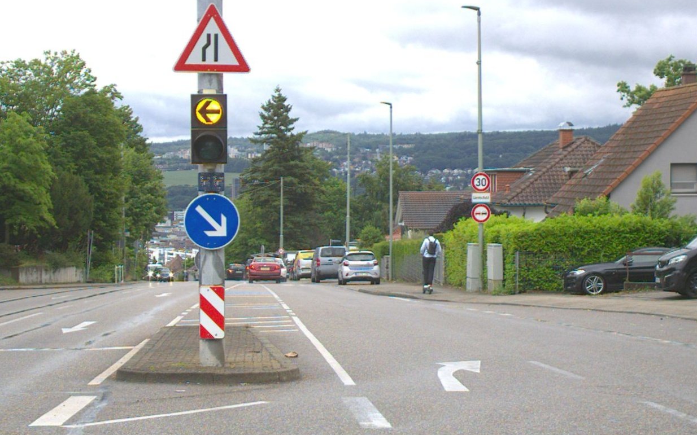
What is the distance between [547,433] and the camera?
1476 centimetres

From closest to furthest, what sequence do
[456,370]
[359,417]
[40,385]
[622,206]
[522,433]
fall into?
[522,433] < [359,417] < [40,385] < [456,370] < [622,206]

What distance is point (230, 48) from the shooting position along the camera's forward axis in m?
20.6

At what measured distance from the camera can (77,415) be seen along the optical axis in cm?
1608

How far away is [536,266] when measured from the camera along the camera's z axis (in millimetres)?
56734

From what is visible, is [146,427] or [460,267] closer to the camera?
[146,427]

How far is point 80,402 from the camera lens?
17229mm

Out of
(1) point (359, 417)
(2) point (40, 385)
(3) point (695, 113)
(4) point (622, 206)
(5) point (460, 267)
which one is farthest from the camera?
(5) point (460, 267)

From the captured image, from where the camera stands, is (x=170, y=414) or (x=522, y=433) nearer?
(x=522, y=433)

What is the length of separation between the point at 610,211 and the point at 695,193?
8.86 m

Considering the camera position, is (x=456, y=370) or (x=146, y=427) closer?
(x=146, y=427)

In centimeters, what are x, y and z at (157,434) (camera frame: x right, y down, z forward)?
(-143, 162, 1443)

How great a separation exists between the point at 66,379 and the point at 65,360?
3.16 m

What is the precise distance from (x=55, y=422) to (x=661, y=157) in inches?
2029

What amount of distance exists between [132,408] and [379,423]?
244 cm

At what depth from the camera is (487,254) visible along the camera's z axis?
6140cm

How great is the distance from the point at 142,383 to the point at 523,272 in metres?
38.7

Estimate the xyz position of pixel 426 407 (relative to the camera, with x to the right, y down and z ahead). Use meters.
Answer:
(0.69, 1.67, 17.08)

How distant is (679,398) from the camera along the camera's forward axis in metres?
18.5

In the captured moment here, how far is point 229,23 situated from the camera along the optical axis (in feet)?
67.5

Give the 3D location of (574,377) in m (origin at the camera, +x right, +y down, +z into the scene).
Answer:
(2.46, 1.74, 21.16)

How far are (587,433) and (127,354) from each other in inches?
421

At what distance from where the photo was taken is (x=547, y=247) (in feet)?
187
